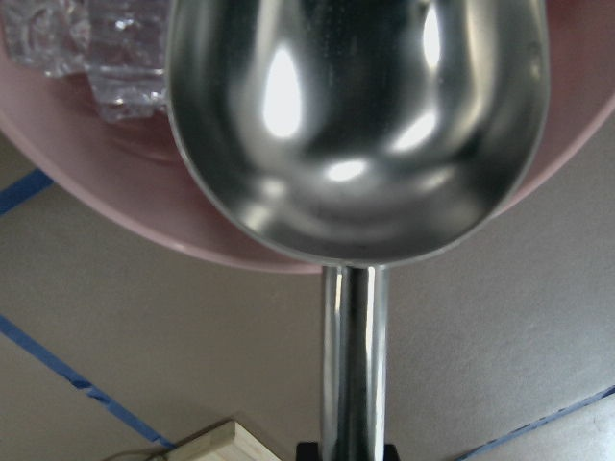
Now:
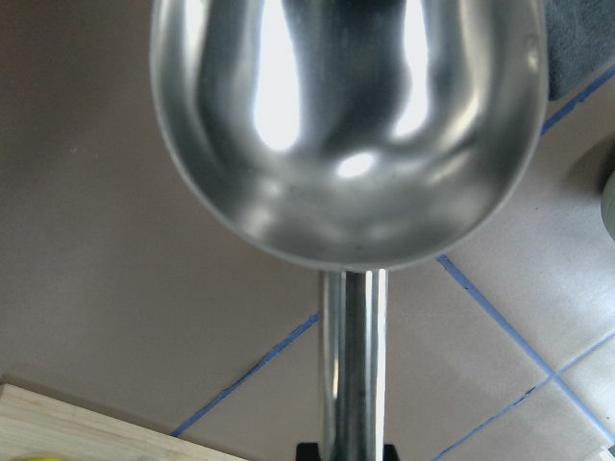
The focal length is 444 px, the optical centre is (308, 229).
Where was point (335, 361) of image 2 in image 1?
moved
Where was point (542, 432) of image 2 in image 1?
out of view
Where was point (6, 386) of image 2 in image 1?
[237, 423]
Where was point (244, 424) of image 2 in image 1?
out of view
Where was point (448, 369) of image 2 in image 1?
out of view
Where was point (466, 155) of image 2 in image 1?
moved
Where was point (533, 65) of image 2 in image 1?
moved
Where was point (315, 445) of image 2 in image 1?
on the gripper
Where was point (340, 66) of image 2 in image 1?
moved
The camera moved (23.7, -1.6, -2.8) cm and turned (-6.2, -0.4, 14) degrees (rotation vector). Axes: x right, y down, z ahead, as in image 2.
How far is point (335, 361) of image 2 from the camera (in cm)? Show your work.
In image 1: it moved, so can't triangulate
Estimated depth ≈ 11.3 cm
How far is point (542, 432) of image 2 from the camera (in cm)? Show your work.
In image 1: out of view, so can't triangulate
Estimated depth ≈ 75.2 cm
